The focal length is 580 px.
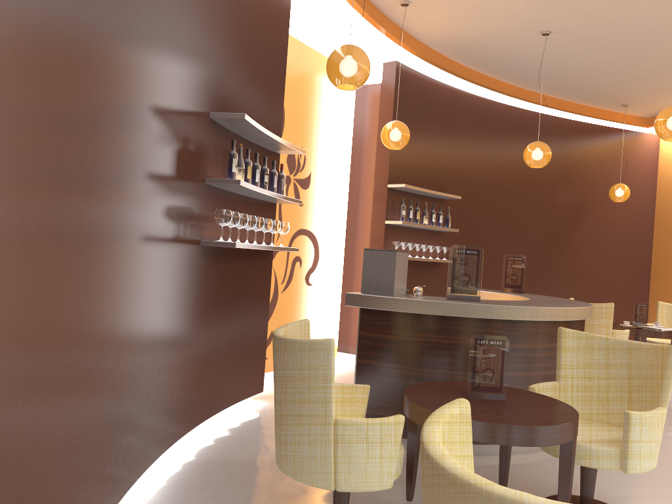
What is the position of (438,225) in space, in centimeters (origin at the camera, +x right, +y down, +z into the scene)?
(136, -35, 773)

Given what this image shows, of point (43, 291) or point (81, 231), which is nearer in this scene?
point (43, 291)

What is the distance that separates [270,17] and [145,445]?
3.51 m

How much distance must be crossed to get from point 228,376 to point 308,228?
2.80 meters

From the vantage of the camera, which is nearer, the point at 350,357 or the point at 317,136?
the point at 317,136

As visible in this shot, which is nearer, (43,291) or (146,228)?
(43,291)

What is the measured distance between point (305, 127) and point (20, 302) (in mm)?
5661

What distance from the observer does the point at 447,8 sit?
19.8ft

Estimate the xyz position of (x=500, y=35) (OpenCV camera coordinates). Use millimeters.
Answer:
(1876, -2467, 6640)

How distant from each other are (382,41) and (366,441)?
536cm

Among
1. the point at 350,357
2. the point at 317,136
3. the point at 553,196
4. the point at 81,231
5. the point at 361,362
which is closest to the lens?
the point at 81,231

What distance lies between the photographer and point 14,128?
4.41ft

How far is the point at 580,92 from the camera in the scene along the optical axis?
8548mm

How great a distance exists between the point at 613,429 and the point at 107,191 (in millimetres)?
3065

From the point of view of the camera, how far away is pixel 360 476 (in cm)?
253

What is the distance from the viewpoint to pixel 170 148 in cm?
327

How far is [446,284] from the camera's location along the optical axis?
8.11 meters

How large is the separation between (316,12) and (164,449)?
4.55 meters

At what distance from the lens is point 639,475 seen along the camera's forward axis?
403 centimetres

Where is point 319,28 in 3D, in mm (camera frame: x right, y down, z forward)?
(-187, -2491, 6489)

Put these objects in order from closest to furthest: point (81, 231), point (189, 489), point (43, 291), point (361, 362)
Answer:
point (43, 291) < point (81, 231) < point (189, 489) < point (361, 362)

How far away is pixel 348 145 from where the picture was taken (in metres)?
7.73

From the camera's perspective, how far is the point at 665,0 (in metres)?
5.51
